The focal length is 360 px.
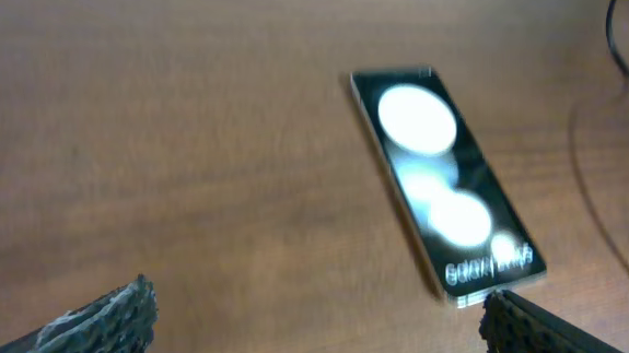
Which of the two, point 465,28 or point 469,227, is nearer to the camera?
point 469,227

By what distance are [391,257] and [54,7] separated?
0.28 meters

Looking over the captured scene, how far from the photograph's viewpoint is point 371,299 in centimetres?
17.8

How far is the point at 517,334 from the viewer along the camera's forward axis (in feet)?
0.27

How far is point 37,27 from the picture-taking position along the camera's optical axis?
0.23 meters

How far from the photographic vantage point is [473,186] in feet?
0.72

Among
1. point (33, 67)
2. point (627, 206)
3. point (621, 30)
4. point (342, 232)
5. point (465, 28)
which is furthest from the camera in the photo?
point (621, 30)

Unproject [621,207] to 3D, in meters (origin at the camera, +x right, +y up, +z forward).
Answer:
(0.218, -0.022, 0.241)

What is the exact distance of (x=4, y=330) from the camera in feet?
0.48

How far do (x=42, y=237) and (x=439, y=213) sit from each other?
8.01 inches

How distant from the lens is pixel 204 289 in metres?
0.17

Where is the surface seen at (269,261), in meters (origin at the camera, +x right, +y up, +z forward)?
(-0.022, -0.043, 0.180)

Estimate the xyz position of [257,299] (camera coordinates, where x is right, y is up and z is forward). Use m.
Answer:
(-0.027, -0.059, 0.169)

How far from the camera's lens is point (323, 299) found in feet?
0.57

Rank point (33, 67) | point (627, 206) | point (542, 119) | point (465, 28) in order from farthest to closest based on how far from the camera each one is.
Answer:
point (465, 28)
point (542, 119)
point (627, 206)
point (33, 67)

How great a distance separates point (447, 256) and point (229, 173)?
130 mm

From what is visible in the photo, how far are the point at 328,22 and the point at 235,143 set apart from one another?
144 millimetres

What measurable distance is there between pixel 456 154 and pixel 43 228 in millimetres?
233

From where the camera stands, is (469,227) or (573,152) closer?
(469,227)

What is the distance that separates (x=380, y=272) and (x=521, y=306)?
0.351 feet

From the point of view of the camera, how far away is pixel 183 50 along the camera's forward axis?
9.70 inches

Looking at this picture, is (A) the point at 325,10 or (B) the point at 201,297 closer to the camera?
(B) the point at 201,297

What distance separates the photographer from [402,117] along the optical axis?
23.8cm
